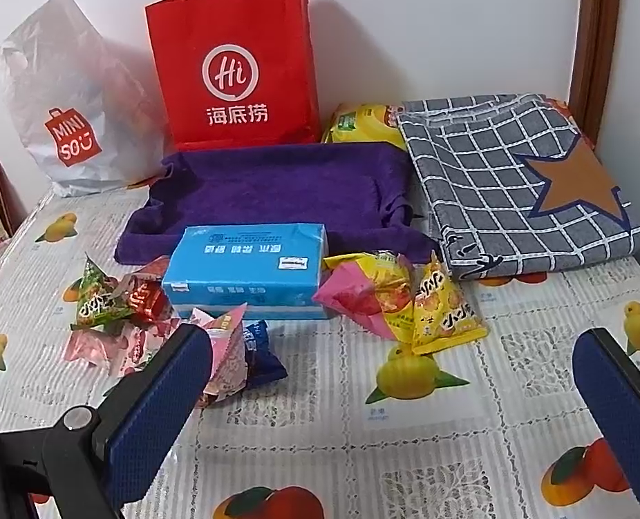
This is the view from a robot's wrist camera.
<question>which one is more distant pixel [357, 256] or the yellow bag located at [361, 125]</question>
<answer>the yellow bag located at [361, 125]</answer>
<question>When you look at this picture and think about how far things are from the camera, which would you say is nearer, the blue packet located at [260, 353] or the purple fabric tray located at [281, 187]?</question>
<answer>the blue packet</answer>
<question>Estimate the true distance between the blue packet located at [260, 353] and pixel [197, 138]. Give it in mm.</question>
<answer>388 mm</answer>
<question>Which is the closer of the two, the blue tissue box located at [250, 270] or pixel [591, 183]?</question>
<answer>the blue tissue box located at [250, 270]</answer>
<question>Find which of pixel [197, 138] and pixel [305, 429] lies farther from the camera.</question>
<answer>pixel [197, 138]</answer>
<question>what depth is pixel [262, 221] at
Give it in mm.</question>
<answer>533 mm</answer>
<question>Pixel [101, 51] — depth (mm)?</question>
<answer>519 mm</answer>
